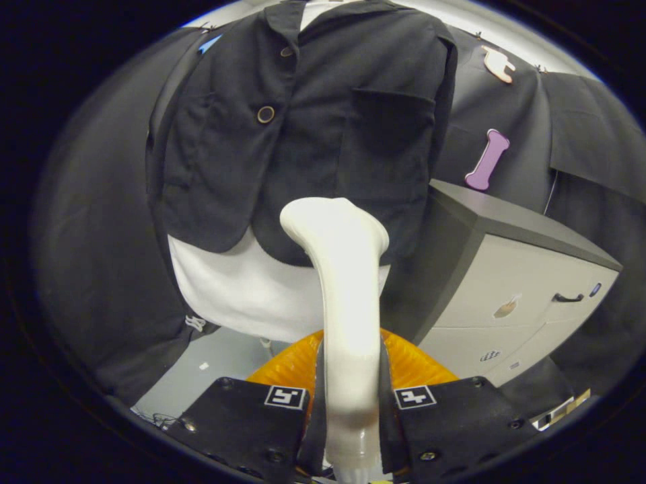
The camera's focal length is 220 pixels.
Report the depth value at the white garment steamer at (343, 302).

In camera coordinates, the white garment steamer at (343, 302) has a depth of 0.120 m.

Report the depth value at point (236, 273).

In camera coordinates, point (236, 273) has a depth of 0.291 m.

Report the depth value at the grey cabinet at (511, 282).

In camera coordinates, the grey cabinet at (511, 282) has a depth of 0.180 m.

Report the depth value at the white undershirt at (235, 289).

In camera coordinates, the white undershirt at (235, 289) has a depth of 0.294 m.

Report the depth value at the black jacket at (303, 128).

In camera coordinates, the black jacket at (303, 128) has a depth of 0.207 m.

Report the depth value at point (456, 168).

In camera coordinates, point (456, 168) has a depth of 0.648 m.

